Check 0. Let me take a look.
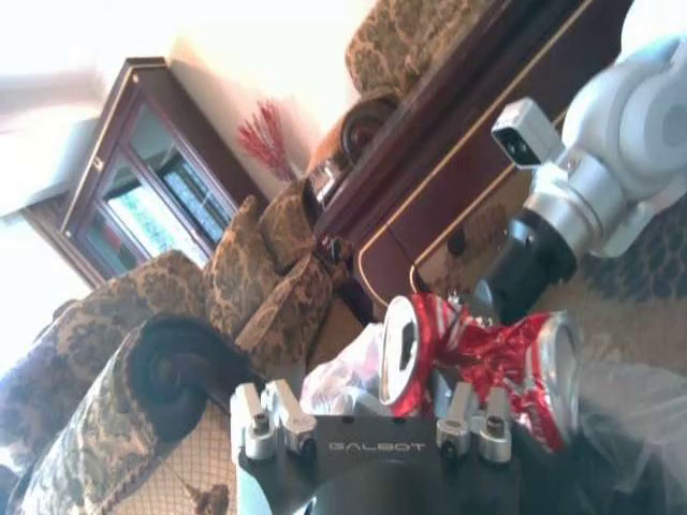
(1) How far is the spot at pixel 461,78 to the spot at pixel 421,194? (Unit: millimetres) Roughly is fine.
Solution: roughly 180 mm
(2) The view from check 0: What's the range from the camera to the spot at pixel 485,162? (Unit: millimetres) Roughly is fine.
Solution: roughly 674 mm
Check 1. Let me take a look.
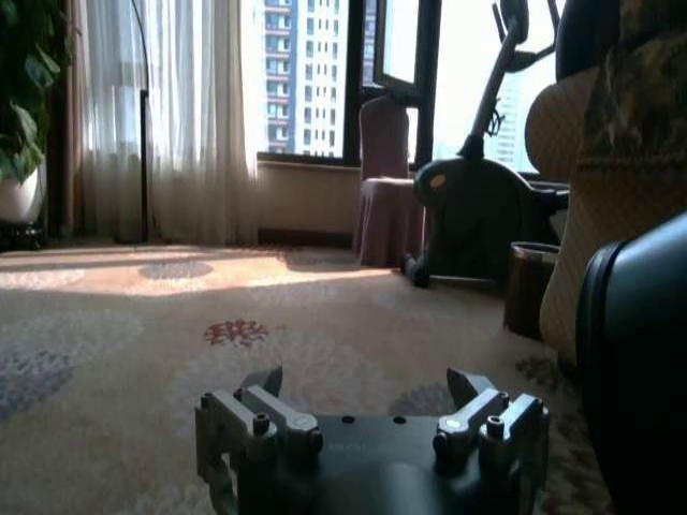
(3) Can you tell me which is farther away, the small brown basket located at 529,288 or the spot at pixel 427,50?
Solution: the spot at pixel 427,50
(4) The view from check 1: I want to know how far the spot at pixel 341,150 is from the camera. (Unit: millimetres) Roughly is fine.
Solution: roughly 2848 mm
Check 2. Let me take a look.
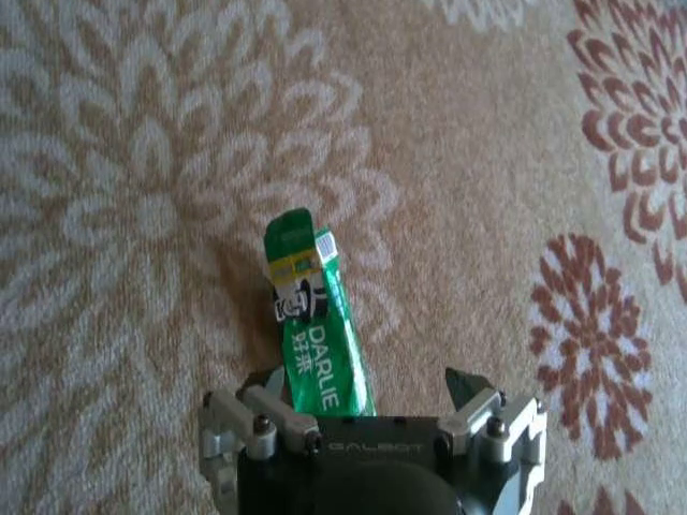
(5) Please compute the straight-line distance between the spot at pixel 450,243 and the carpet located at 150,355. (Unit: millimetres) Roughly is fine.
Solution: roughly 288 mm
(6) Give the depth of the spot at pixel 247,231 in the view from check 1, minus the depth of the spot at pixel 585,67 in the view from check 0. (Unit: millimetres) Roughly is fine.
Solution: 2025 mm
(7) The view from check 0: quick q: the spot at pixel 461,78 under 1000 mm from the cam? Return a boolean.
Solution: true
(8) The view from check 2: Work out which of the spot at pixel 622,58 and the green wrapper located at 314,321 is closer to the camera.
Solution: the green wrapper located at 314,321
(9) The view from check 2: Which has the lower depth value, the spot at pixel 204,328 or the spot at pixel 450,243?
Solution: the spot at pixel 204,328
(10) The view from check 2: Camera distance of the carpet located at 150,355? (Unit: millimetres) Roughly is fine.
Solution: roughly 252 mm
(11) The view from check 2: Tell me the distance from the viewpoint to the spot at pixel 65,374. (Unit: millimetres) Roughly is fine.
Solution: roughly 232 mm
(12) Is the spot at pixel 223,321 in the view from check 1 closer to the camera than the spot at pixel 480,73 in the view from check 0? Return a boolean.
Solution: false
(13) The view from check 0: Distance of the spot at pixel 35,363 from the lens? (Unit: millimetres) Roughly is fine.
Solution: roughly 1145 mm
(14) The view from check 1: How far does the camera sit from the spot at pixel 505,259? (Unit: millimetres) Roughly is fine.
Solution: roughly 1945 mm
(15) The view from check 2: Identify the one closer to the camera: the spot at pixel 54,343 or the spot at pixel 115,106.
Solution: the spot at pixel 54,343
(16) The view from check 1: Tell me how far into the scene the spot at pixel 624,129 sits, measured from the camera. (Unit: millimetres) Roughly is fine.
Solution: roughly 673 mm
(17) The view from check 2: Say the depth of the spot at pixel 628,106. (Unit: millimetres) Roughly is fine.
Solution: roughly 566 mm
